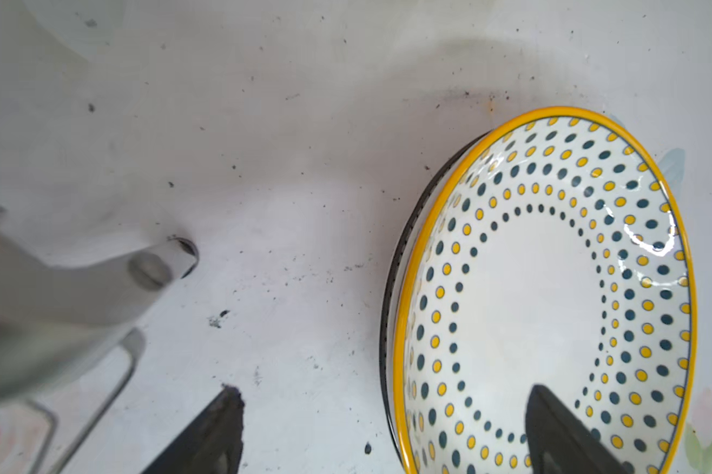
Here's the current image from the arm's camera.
Question: Are my fingertips within 20 centimeters of the petal-patterned plate at (546, 292)? True or false?
Answer: True.

